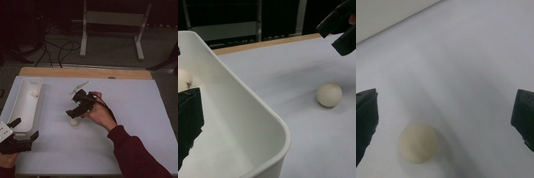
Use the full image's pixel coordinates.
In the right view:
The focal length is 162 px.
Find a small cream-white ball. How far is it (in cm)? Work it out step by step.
Position in the image: (417, 142)
Opposite edges: (418, 123), (418, 163)
Size in pixels = 163 − 123 = 40 px
True size ≈ 3.8 cm
Depth = focal length × true size / size in pixels = 162 × 3.8 / 40 = 15.4 cm
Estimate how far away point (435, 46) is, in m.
0.233
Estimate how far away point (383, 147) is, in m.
0.185
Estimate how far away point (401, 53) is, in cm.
22.9
